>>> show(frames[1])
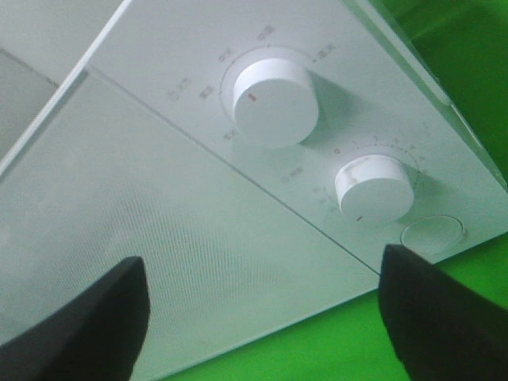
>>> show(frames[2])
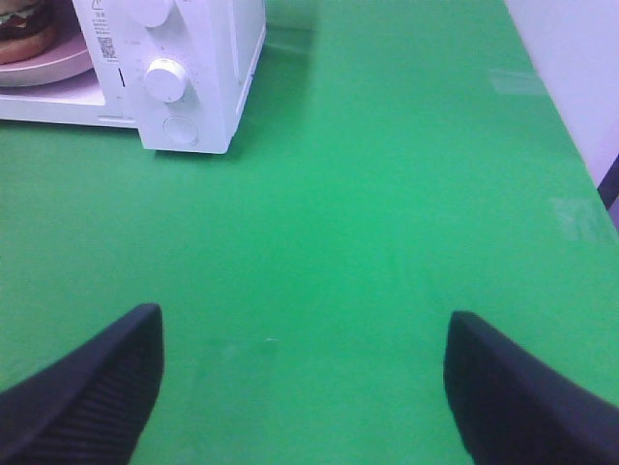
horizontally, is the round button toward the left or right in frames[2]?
left
